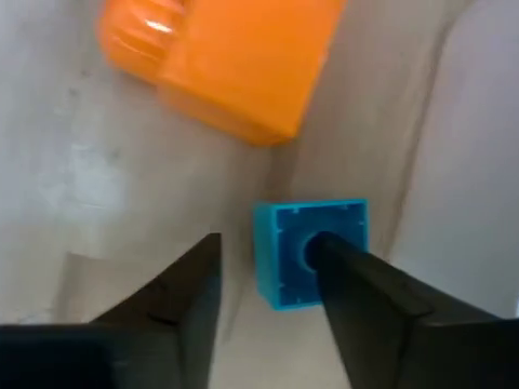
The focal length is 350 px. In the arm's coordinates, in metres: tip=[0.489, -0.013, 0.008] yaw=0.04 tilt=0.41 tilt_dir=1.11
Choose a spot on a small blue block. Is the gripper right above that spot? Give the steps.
Small blue block: at (289, 222)
Spot straight below the gripper: (276, 252)
Gap right in the image ≈ 0.000 m
Gap up in the image ≈ 0.010 m
Image right, in the arm's axes = (cos(yaw), sin(yaw)) = (cos(0.04), sin(0.04)) = (0.999, 0.040)
Image up, in the arm's axes = (-sin(yaw), cos(yaw)) = (-0.040, 0.999)
Move = gap right × image right + gap up × image up = 0.000 × (0.999, 0.040) + 0.010 × (-0.040, 0.999) = (0.000, 0.010) m
Goal = tip + move = (0.489, -0.013) + (0.000, 0.010) = (0.489, -0.003) m
Length of the move = √(0.000² + 0.010²) = 0.010 m
Lined up (within 0.02 m)? 0.010 < 0.02, so yes
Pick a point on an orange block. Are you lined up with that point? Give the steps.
Orange block: at (242, 64)
Spot straight below the gripper: (276, 252)
Gap right in the image ≈ -0.015 m
Gap up in the image ≈ 0.050 m
Image right, in the arm's axes = (cos(yaw), sin(yaw)) = (cos(0.04), sin(0.04)) = (0.999, 0.040)
Image up, in the arm's axes = (-sin(yaw), cos(yaw)) = (-0.040, 0.999)
Move = gap right × image right + gap up × image up = -0.015 × (0.999, 0.040) + 0.050 × (-0.040, 0.999) = (-0.017, 0.049) m
Goal = tip + move = (0.489, -0.013) + (-0.017, 0.049) = (0.472, 0.036) m
Length of the move = √((-0.017)² + 0.049²) = 0.052 m
Lined up (within 0.02 m)? 0.052 ≥ 0.02, so no
